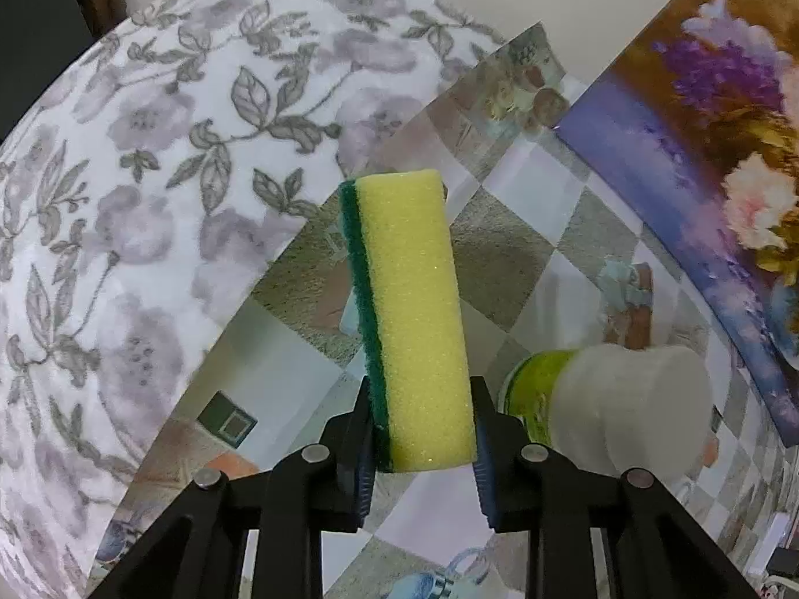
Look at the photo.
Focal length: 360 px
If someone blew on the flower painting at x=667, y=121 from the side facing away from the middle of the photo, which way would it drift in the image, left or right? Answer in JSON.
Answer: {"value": "left"}
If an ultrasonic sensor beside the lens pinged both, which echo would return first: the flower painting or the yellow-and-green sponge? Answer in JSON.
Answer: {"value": "the yellow-and-green sponge"}
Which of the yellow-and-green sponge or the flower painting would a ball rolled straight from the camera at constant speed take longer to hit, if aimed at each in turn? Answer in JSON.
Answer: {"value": "the flower painting"}
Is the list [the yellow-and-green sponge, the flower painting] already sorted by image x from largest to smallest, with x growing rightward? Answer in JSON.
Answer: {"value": "no"}
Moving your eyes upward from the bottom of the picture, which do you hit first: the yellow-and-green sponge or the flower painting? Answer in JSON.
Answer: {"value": "the yellow-and-green sponge"}
